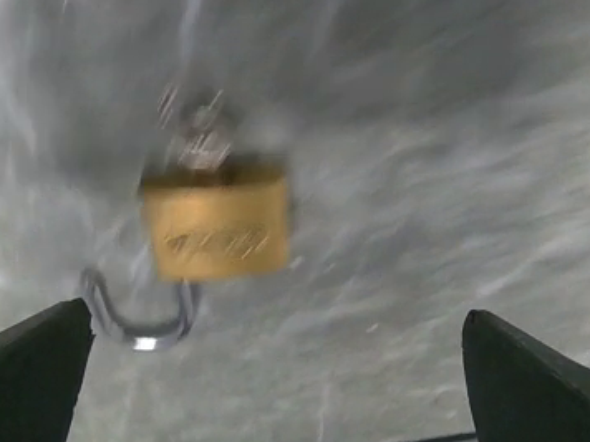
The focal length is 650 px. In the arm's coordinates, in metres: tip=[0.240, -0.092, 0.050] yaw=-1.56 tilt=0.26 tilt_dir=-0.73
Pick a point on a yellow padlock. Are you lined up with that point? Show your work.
Yellow padlock: at (216, 222)
Going straight down, the gripper lands at: (259, 232)
Gap right in the picture ≈ -0.012 m
Gap up in the picture ≈ 0.004 m
Picture right, in the arm's axes = (cos(yaw), sin(yaw)) = (cos(-1.56), sin(-1.56)) = (0.011, -1.000)
Picture up, in the arm's axes = (-sin(yaw), cos(yaw)) = (1.000, 0.011)
Move = gap right * picture right + gap up * picture up = -0.012 * (0.011, -1.000) + 0.004 * (1.000, 0.011) = (0.004, 0.012) m
New position = tip + move = (0.240, -0.092) + (0.004, 0.012) = (0.244, -0.080) m
Length of the move = sqrt(0.004^2 + 0.012^2) = 0.013 m
Lined up (within 0.02 m)? 0.013 < 0.02, so yes
